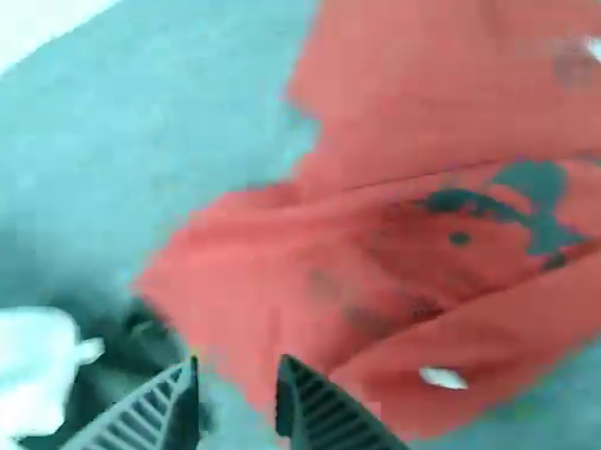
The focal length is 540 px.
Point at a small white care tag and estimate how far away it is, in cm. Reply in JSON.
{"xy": [444, 378], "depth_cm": 27.4}
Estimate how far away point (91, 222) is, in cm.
33.9
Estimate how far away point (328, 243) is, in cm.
29.9
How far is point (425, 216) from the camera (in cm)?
29.2
